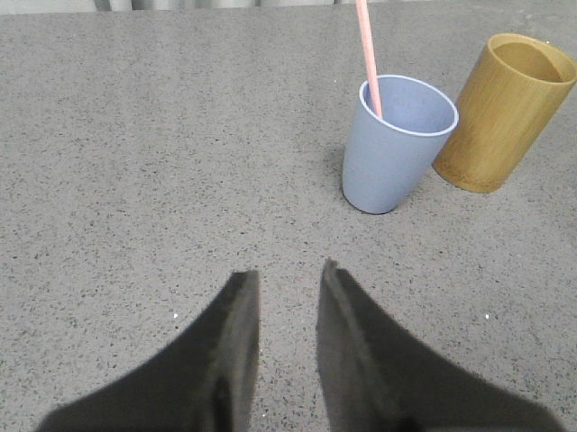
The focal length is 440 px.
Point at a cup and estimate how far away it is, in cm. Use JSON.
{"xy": [391, 150], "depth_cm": 33.2}
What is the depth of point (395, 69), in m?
0.592
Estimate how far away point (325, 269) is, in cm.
11.5
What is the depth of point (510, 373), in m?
0.318
